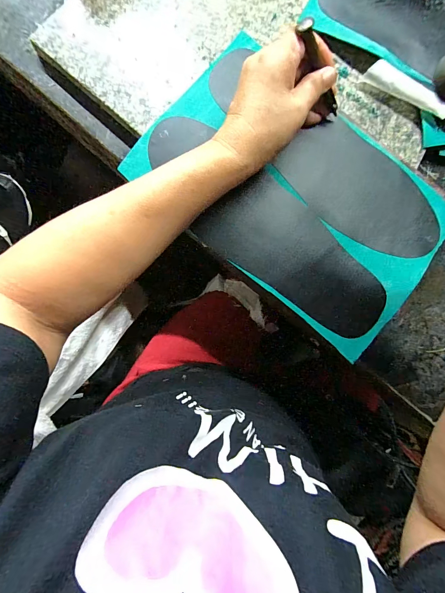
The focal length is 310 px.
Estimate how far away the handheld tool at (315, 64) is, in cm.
27.5
